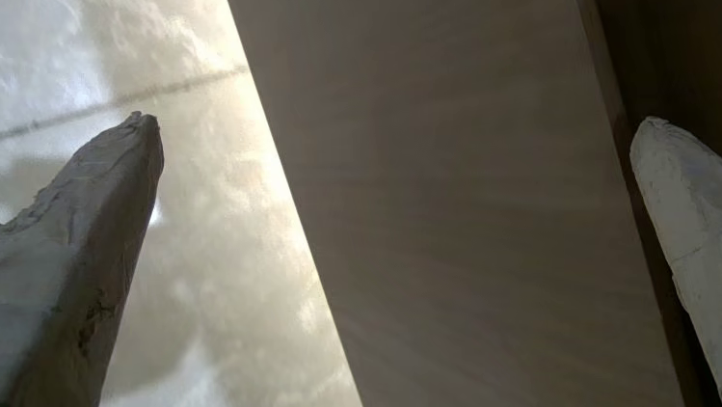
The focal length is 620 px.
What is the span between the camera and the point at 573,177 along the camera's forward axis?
0.140 m

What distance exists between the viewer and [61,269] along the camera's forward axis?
81 millimetres

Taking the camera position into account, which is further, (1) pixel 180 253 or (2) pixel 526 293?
(1) pixel 180 253

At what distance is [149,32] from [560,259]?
0.489 meters

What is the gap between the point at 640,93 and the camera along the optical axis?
130 millimetres

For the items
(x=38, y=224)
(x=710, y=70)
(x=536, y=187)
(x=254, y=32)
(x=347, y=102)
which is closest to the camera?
(x=38, y=224)

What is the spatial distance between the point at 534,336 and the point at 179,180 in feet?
1.451

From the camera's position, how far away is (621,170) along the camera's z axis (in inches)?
5.02

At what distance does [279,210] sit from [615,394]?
0.466m

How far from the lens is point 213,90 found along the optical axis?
0.571m

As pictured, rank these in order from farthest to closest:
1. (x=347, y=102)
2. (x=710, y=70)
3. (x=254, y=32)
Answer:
(x=254, y=32) → (x=347, y=102) → (x=710, y=70)

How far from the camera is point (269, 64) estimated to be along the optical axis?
12.01 inches

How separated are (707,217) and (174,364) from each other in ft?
1.766

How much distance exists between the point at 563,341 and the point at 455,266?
4.8 centimetres

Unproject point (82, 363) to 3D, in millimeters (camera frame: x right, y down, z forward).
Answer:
(-38, 22, 85)

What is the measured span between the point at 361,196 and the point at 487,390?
8.9 centimetres

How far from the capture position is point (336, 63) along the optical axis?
0.232 m

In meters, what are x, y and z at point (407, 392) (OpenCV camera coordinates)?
(0.021, 0.089, 0.297)

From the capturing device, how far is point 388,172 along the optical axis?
225 millimetres

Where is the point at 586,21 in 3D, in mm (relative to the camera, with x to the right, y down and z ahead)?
(47, -38, 129)

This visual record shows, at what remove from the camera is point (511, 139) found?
0.155m

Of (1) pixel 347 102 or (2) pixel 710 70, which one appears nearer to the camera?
(2) pixel 710 70
